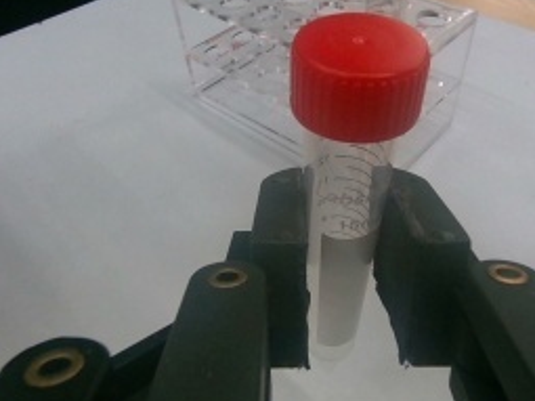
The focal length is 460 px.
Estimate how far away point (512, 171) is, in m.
0.26
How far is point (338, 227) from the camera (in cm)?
8.4
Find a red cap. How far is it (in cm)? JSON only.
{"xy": [359, 61], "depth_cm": 6.0}
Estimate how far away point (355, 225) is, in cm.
8.4
